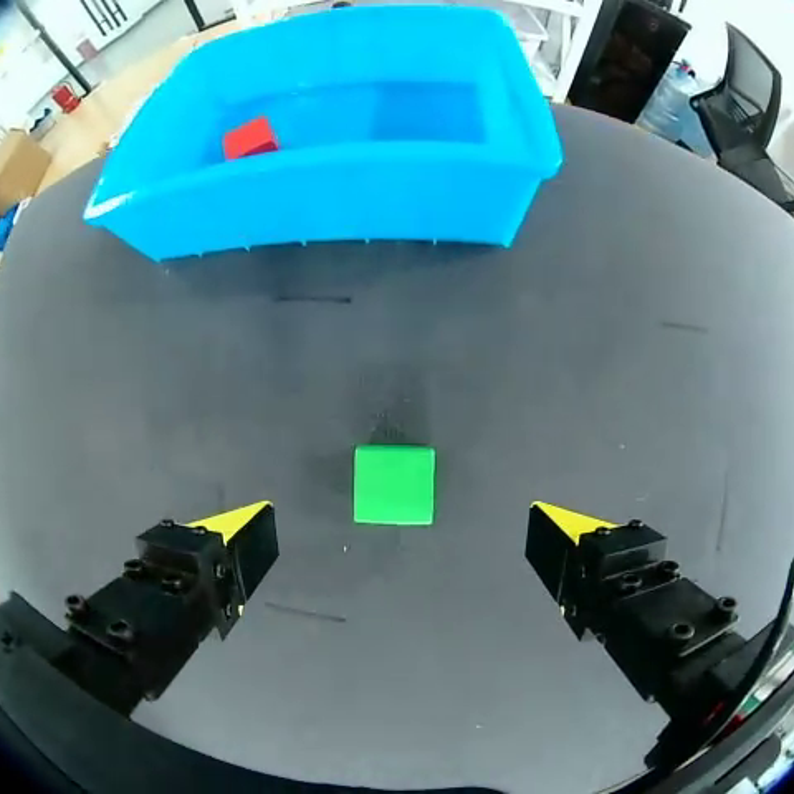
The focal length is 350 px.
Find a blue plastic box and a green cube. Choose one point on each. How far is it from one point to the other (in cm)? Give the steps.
Blue plastic box: pixel (409, 114), depth ≈ 17.4 cm
Green cube: pixel (394, 475), depth ≈ 12.1 cm
Offset across the image ≈ 20.6 cm
Depth offset = 17.4 - 12.1 = 5.3 cm
Straight-line distance = sqrt(offset across the image^2 + depth offset^2) = sqrt(20.6^2 + 5.3^2) = 21.3 cm
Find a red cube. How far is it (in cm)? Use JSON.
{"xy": [250, 139], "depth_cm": 14.1}
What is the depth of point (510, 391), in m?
0.153
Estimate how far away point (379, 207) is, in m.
0.136
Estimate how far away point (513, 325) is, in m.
0.158
